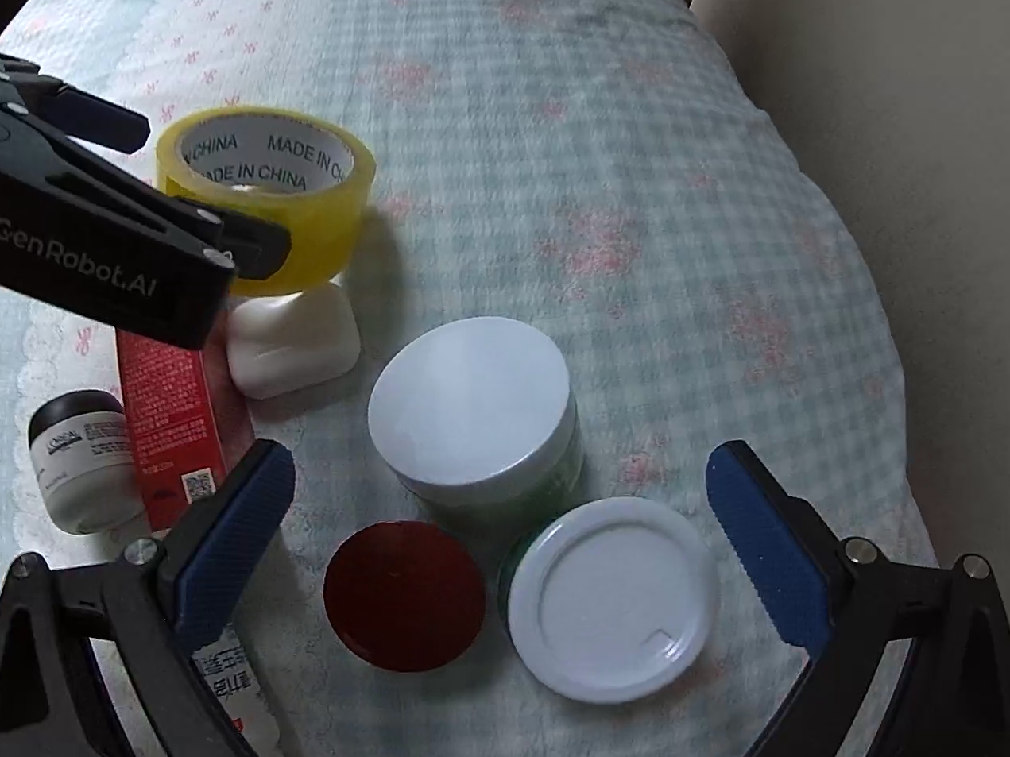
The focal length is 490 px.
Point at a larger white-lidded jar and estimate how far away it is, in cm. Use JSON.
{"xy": [473, 399], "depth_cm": 14.7}
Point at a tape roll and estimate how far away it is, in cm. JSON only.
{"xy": [330, 208], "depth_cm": 17.1}
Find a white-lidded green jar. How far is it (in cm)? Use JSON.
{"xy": [617, 597], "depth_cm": 12.7}
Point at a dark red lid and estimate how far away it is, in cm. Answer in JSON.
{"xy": [406, 595], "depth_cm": 13.3}
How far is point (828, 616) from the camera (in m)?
0.053
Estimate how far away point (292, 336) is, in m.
0.185
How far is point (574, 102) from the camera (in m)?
0.277
